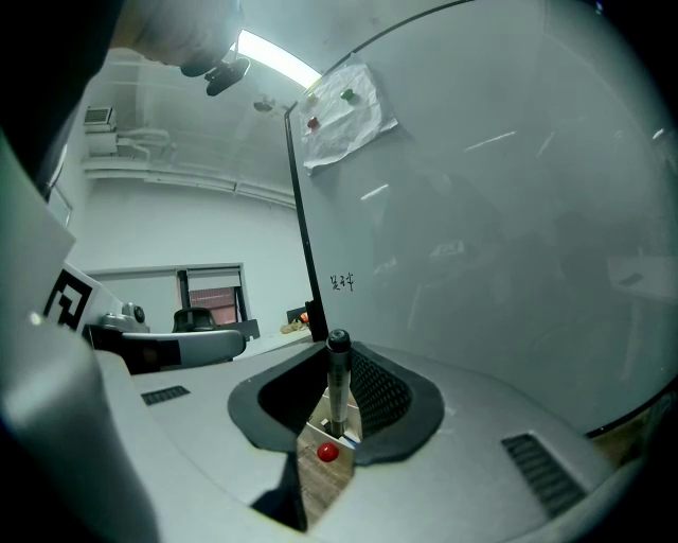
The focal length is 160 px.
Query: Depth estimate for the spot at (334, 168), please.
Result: 26.5 centimeters
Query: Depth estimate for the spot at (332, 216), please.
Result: 27.4 centimeters
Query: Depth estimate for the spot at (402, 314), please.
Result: 20.7 centimeters
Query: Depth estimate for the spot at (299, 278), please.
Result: 255.4 centimeters
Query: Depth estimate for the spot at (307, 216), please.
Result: 31.3 centimeters
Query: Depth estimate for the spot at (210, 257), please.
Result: 171.2 centimeters
